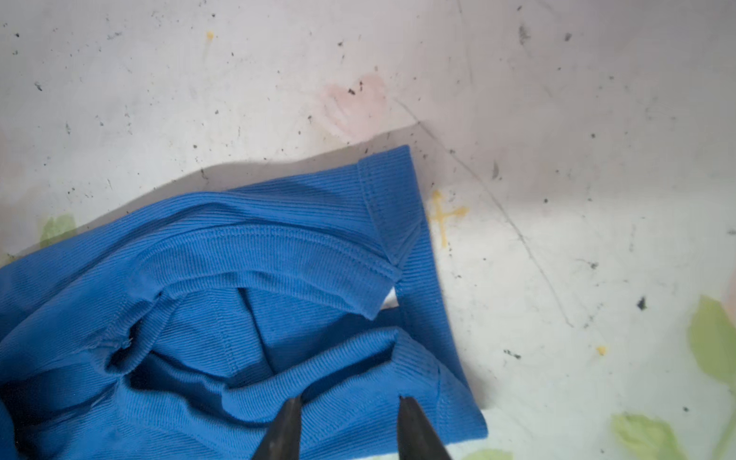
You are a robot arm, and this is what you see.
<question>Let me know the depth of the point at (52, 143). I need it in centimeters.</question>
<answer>It's about 19.4cm away.</answer>
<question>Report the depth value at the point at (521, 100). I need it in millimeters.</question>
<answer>About 145mm from the camera.</answer>
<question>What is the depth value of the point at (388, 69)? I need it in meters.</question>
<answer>The point at (388, 69) sits about 0.152m away.</answer>
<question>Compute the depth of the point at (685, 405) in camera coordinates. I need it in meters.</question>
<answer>That's 0.154m.</answer>
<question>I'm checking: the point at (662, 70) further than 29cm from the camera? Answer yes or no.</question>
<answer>no</answer>
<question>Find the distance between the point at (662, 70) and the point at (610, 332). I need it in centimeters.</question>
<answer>Around 10.6cm, point to point.</answer>
